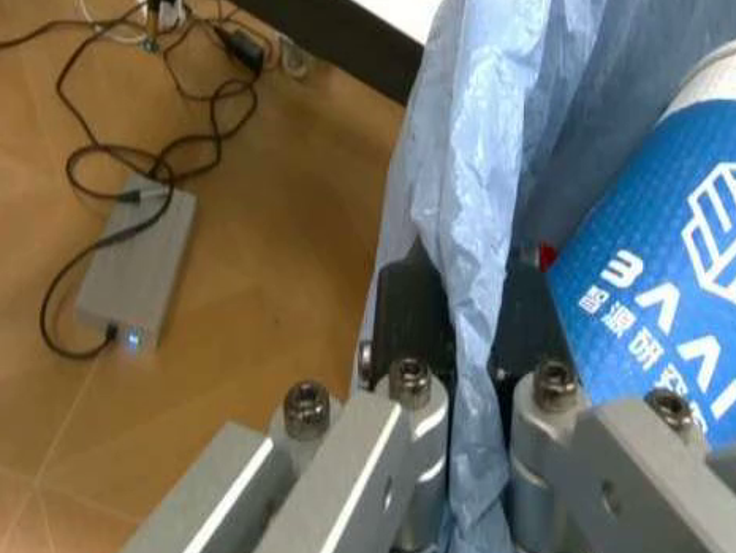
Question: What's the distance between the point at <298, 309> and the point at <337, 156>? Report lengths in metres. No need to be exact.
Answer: 0.38 m

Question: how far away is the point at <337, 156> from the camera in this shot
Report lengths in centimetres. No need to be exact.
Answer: 133 cm

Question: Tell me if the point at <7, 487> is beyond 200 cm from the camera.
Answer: No

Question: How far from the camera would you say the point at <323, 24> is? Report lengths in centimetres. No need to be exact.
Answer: 28 cm

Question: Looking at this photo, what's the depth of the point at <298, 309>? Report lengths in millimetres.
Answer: 1097 mm

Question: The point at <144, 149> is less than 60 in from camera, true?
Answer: Yes

